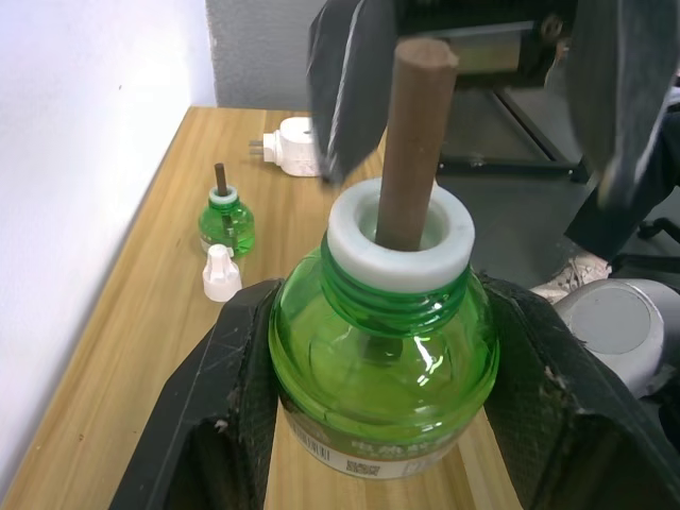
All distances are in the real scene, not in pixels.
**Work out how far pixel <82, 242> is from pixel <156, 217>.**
The actual distance between pixel <82, 242> and pixel <156, 217> is close to 8.1 centimetres.

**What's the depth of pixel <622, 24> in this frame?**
Pixel <622, 24> appears at a camera distance of 7.3 centimetres.

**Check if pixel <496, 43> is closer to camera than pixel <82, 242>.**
Yes

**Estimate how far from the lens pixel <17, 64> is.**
The camera sees pixel <17, 64> at a depth of 21.6 centimetres.

